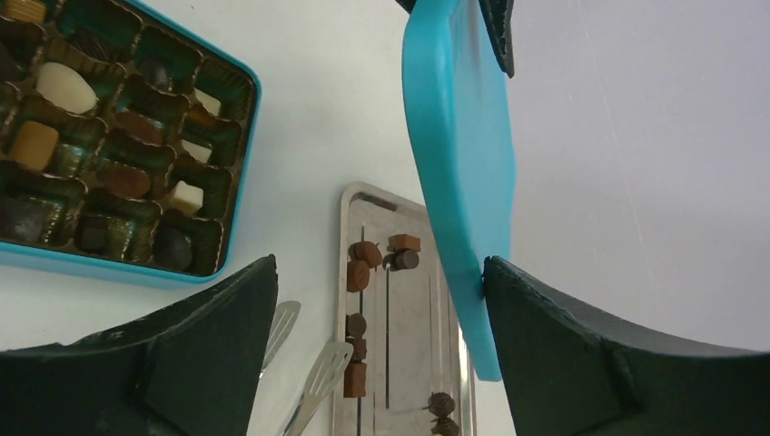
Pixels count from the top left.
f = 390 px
On which side of the gripper does the lid near 456,97 appear in the picture, right or left?
Answer:
Right.
If the robot picked up the chocolate near 23,213 and carried it to the lid near 456,97, would that object end up farther from the camera or closer to it than where it started?
Answer:
Closer.
If the robot picked up the lid near 456,97, which horizontal direction would it need to carry it to reach the chocolate near 23,213?
Answer:
Left.
On the screen, to get to the lid near 456,97, which vertical direction does the chocolate near 23,213 need to take?
Answer:
Up.
